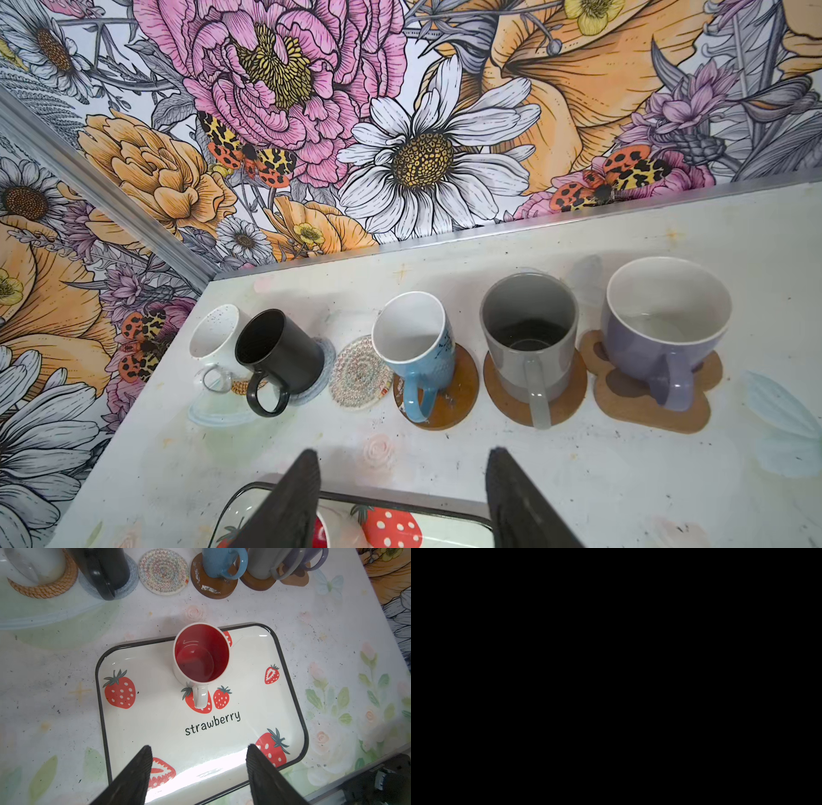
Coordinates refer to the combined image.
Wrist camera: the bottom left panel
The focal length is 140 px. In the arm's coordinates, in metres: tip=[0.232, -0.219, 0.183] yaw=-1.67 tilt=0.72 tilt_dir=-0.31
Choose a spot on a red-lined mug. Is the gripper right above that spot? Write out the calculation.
Red-lined mug: pixel (201, 654)
Where the gripper would land: (181, 726)
Error right in the picture ≈ 0.035 m
Error up in the picture ≈ 0.123 m
Picture right, in the arm's axes = (cos(yaw), sin(yaw)) = (cos(-1.67), sin(-1.67)) = (-0.099, -0.995)
Picture up, in the arm's axes = (-sin(yaw), cos(yaw)) = (0.995, -0.099)
Move = error right × picture right + error up × picture up = 0.035 × (-0.099, -0.995) + 0.123 × (0.995, -0.099) = (0.119, -0.047) m
Target = tip + move = (0.232, -0.219) + (0.119, -0.047) = (0.351, -0.266) m
Distance to move = √(0.119² + (-0.047)²) = 0.128 m
Lined up (within 0.02 m)? 0.128 ≥ 0.02, so no
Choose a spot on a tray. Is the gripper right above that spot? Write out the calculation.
Tray: pixel (155, 725)
Where the gripper would land: (181, 726)
Error right in the picture ≈ -0.043 m
Error up in the picture ≈ 0.002 m
Picture right, in the arm's axes = (cos(yaw), sin(yaw)) = (cos(-1.67), sin(-1.67)) = (-0.099, -0.995)
Picture up, in the arm's axes = (-sin(yaw), cos(yaw)) = (0.995, -0.099)
Move = error right × picture right + error up × picture up = -0.043 × (-0.099, -0.995) + 0.002 × (0.995, -0.099) = (0.006, 0.043) m
Target = tip + move = (0.232, -0.219) + (0.006, 0.043) = (0.238, -0.176) m
Distance to move = √(0.006² + 0.043²) = 0.043 m
Lined up (within 0.02 m)? 0.043 ≥ 0.02, so no
